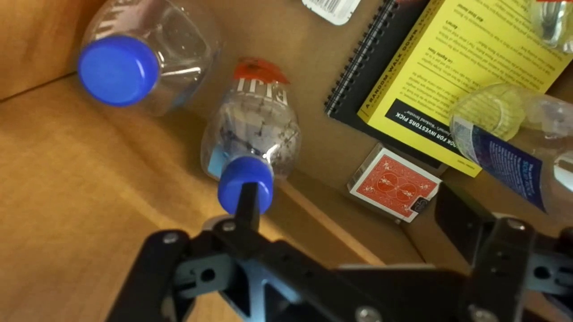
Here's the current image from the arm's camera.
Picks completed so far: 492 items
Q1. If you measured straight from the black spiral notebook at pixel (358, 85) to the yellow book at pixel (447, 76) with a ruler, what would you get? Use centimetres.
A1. 8.1

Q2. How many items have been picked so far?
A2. So far, 492 items have been picked.

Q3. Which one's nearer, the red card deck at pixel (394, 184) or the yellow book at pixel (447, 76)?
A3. yellow book

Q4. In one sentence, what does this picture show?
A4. A black gripper is reaching over a brown cardboard surface scattered with clear plastic bottles, a yellow book, a spiral notebook and a deck of cards.

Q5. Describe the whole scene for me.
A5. Several clear plastic bottles, some with blue caps, lie in what looks like a cardboard box along with a yellow book, a black spiral notebook and a red-backed deck of cards. A black gripper reaches in from the bottom of the view, with one finger by the blue cap of a bottle.

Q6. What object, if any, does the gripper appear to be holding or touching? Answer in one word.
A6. Bottle

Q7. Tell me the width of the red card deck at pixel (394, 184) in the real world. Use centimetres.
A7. 6.6

